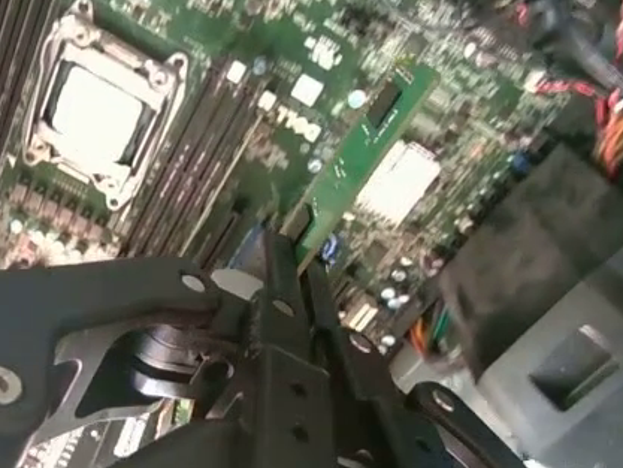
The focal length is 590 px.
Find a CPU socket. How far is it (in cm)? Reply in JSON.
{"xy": [106, 102], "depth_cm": 32.6}
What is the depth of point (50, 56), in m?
0.320
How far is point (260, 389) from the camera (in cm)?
9.2
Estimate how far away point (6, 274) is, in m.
0.092
